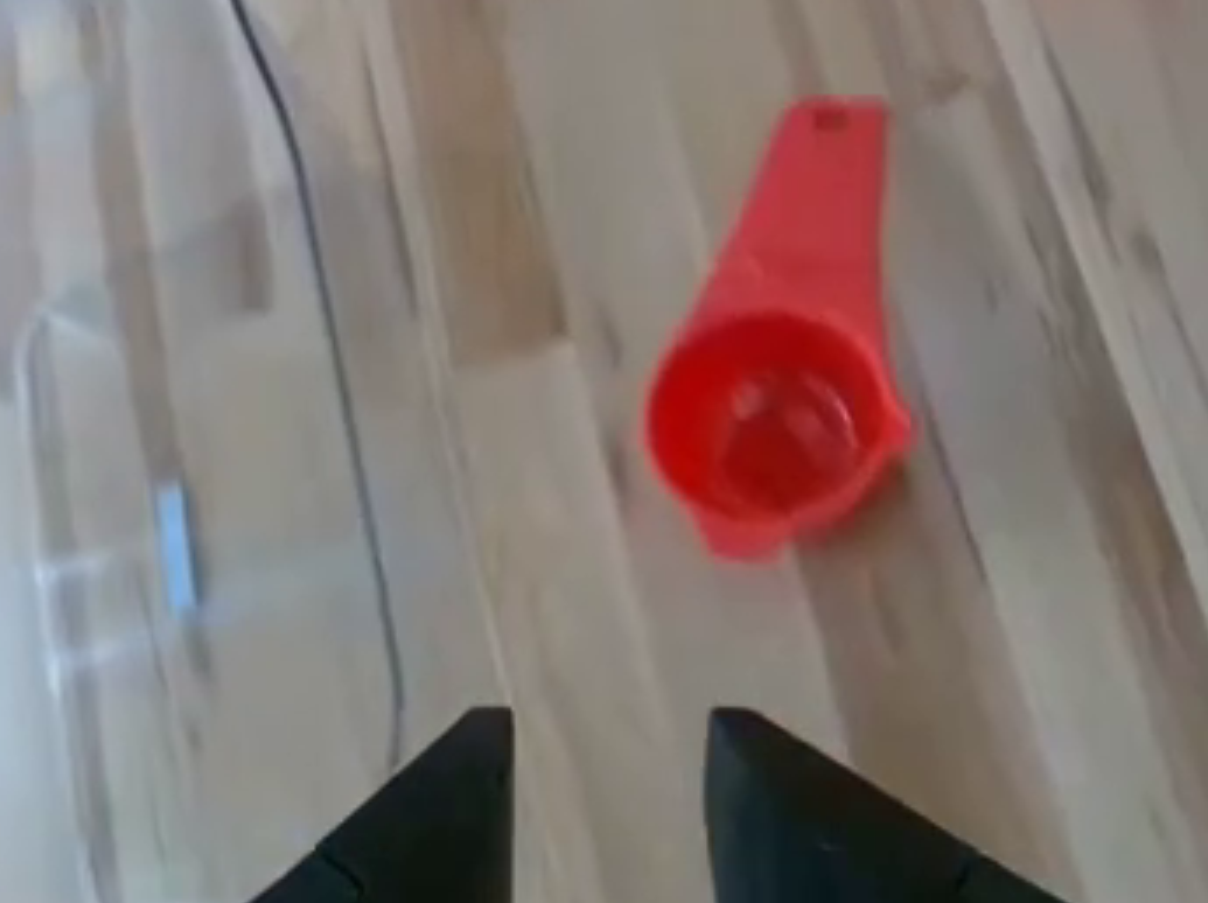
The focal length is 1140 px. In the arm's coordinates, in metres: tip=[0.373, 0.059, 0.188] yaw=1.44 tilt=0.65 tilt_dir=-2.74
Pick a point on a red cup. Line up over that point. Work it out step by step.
Red cup: pixel (779, 428)
Spot straight below the gripper: (840, 783)
Error right in the image ≈ -0.010 m
Error up in the image ≈ 0.092 m
Image right, in the arm's axes = (cos(yaw), sin(yaw)) = (cos(1.44), sin(1.44)) = (0.130, 0.991)
Image up, in the arm's axes = (-sin(yaw), cos(yaw)) = (-0.991, 0.130)
Move = error right * image right + error up * image up = -0.010 * (0.130, 0.991) + 0.092 * (-0.991, 0.130) = (-0.092, 0.002) m
Goal = tip + move = (0.373, 0.059) + (-0.092, 0.002) = (0.281, 0.061) m
Distance to move = sqrt((-0.092)^2 + 0.002^2) = 0.092 m
Lined up to begin with (within 0.02 m)? 0.092 >= 0.02, so no
